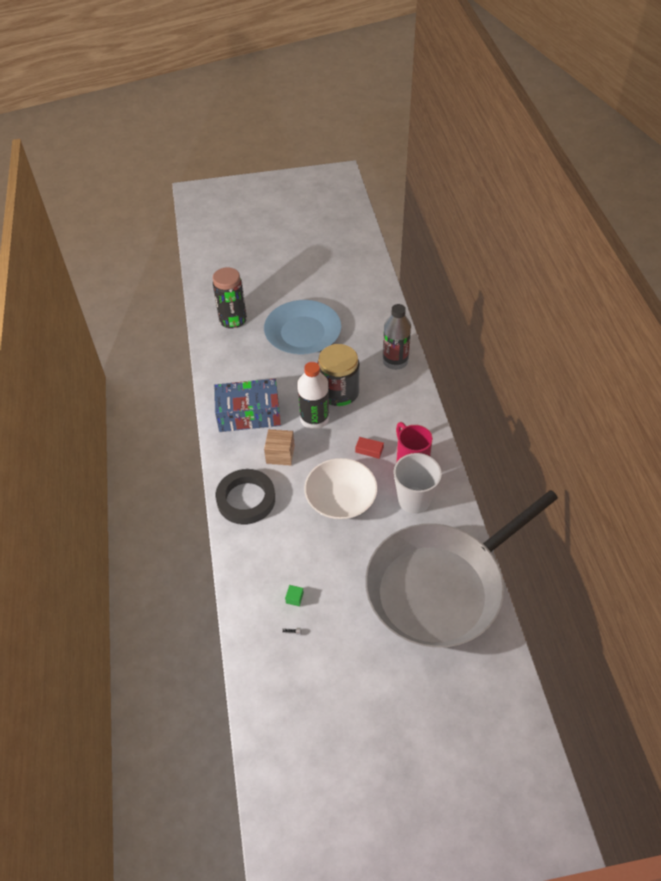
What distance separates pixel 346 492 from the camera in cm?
156.1

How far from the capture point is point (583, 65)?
12.442ft

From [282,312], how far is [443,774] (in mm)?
1061

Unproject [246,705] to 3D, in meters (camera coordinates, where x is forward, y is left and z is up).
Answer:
(1.313, 0.137, -0.435)

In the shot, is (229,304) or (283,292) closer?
(229,304)

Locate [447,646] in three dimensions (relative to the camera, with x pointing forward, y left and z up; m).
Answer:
(1.321, -0.192, -0.340)

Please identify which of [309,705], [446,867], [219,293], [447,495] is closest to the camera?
[446,867]

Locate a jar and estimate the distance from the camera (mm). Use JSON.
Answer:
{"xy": [229, 298], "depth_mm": 1768}

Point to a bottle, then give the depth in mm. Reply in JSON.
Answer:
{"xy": [313, 397], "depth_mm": 1584}

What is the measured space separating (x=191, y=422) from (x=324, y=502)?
116.7cm

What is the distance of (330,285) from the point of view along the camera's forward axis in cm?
193.5

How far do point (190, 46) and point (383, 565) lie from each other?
3.40 m

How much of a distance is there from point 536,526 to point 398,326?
511 millimetres

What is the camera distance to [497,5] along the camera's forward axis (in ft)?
13.87

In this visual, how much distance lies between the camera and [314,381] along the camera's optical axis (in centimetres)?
156.8

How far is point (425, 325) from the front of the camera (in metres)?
2.38

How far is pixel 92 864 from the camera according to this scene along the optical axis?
1.66 metres

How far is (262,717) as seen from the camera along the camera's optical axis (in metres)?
1.30

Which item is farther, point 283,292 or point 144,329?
point 144,329
